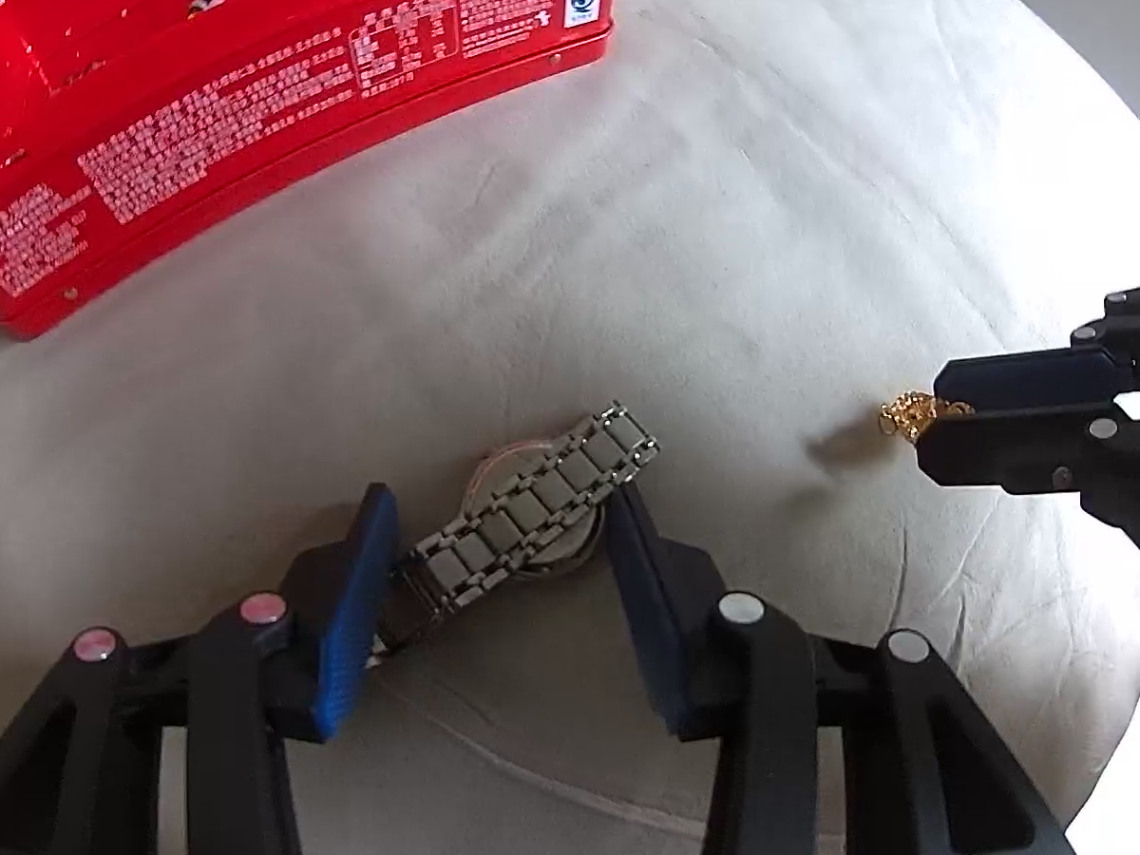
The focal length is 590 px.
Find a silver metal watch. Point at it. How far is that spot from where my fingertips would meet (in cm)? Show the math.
Where the fingertips would meet: at (502, 512), depth: about 13.1 cm
Silver metal watch: at (527, 510), depth: about 12.0 cm
Ahead = object depth - fingertip depth = 12.0 - 13.1 = -1.1 cm
Right of the fingertips: about 0.5 cm
Down from the fingertips: about -0.3 cm
Straight-line distance = sqrt(ahead^2 + right^2 + down^2) = sqrt((-1.1)^2 + 0.5^2 + (-0.3)^2) = 1.2 cm
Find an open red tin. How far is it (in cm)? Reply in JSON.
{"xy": [273, 49], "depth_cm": 12.9}
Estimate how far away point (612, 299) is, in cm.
15.1
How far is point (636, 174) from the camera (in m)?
0.17
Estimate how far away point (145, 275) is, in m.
0.15
